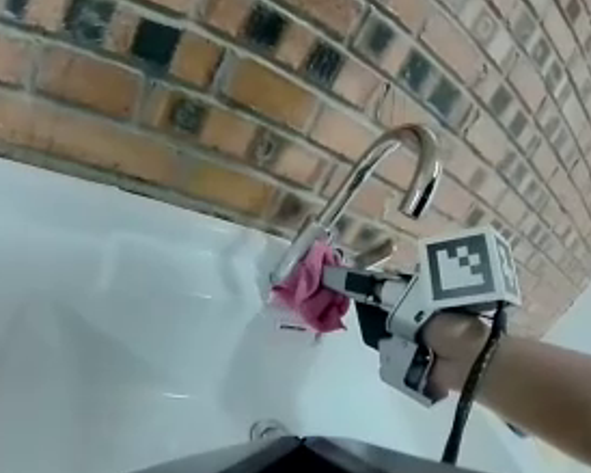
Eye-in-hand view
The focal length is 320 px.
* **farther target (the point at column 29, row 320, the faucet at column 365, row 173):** the faucet at column 365, row 173
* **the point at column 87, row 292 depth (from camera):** 0.29 metres
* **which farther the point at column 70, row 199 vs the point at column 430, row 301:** the point at column 70, row 199
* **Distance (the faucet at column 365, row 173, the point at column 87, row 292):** 0.33 metres
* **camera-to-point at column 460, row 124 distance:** 0.48 metres
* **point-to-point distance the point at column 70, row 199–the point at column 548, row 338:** 1.62 metres
